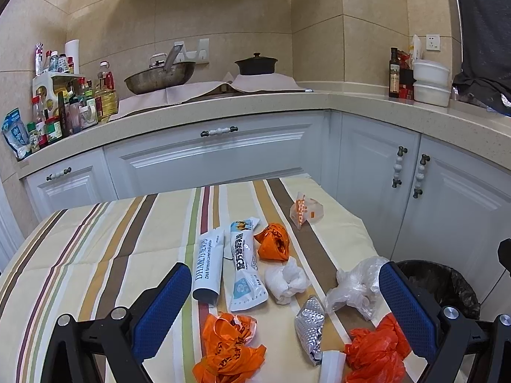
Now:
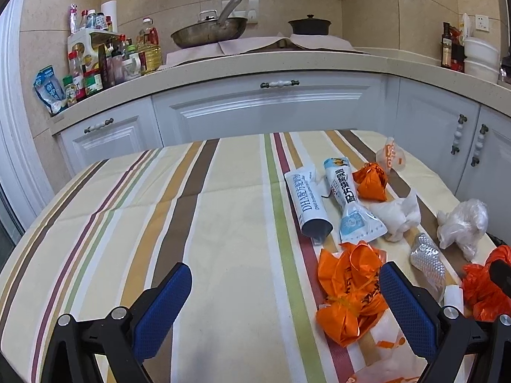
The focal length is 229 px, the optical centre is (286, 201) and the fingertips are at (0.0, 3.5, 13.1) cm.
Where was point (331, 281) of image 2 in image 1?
[207, 343]
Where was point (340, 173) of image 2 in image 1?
[239, 238]
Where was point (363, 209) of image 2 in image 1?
[250, 276]
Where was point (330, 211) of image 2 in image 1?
[229, 275]
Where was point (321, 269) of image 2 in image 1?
[205, 331]
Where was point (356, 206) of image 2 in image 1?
[244, 274]
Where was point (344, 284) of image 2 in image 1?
[217, 346]
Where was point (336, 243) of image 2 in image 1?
[227, 306]
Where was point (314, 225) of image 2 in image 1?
[202, 293]
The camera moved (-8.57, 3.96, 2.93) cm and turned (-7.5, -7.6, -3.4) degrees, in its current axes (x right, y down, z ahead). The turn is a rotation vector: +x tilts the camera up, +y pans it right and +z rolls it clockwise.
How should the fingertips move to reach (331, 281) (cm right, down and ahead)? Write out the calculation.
Match in image 1: (207, 343)
Lens distortion: too large to triangulate
Depth ≈ 16.1 cm
Right of the camera ≈ 3.4 cm
Down from the camera ≈ 6.0 cm
From the fingertips = (right, down, depth) − fingertips = (3.4, 6.0, 16.1) − (0.0, 3.5, 13.1) = (3.4, 2.5, 3.0) cm
Is that point where the fingertips would close? no
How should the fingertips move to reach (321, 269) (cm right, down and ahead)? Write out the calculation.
Match in image 1: (205, 331)
Lens distortion: too large to triangulate
Depth ≈ 17.4 cm
Right of the camera ≈ 2.8 cm
Down from the camera ≈ 5.4 cm
From the fingertips = (right, down, depth) − fingertips = (2.8, 5.4, 17.4) − (0.0, 3.5, 13.1) = (2.8, 1.9, 4.3) cm
Is that point where the fingertips would close? no
